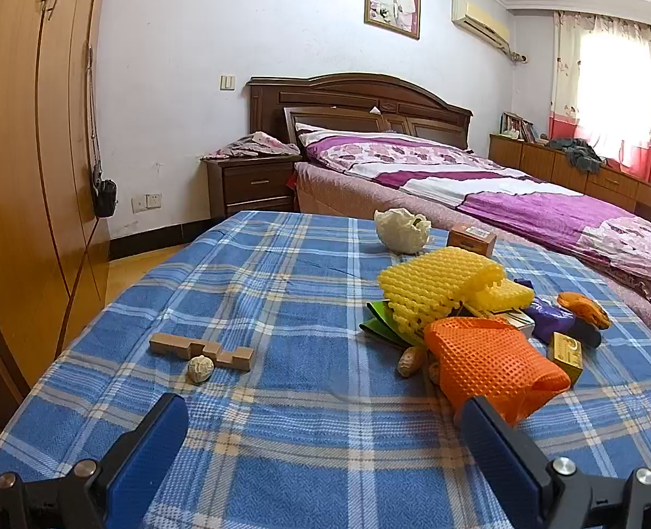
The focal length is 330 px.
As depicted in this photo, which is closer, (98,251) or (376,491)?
(376,491)

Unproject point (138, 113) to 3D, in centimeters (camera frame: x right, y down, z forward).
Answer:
(-102.3, -87.0, 150.1)

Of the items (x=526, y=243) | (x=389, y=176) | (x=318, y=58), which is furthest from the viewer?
(x=318, y=58)

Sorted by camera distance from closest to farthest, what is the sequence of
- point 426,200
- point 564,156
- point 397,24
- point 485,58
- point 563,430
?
point 563,430
point 426,200
point 397,24
point 564,156
point 485,58

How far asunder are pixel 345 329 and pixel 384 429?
0.306 feet

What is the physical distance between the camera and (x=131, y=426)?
0.470 ft

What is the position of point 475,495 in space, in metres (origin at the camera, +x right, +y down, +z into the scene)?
(0.072, 0.107, 0.117)

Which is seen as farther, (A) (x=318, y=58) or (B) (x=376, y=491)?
(A) (x=318, y=58)

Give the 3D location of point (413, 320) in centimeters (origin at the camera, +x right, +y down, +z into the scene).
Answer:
(5.7, 3.5, 20.7)

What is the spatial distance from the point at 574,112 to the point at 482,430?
3.800 metres

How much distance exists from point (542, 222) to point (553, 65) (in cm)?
316.3

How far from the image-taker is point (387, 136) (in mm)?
2127

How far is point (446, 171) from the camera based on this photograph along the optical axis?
170.4 cm

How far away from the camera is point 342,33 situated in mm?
1934

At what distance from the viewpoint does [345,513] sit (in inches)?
4.49

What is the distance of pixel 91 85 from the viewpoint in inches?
44.09

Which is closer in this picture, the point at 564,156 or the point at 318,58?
the point at 318,58

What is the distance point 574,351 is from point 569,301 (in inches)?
2.61

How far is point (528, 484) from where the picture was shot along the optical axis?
56 millimetres

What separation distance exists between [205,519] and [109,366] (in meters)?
0.130

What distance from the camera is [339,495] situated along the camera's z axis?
12.3cm

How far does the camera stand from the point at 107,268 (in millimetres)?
1484

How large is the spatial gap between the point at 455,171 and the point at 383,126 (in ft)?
2.621
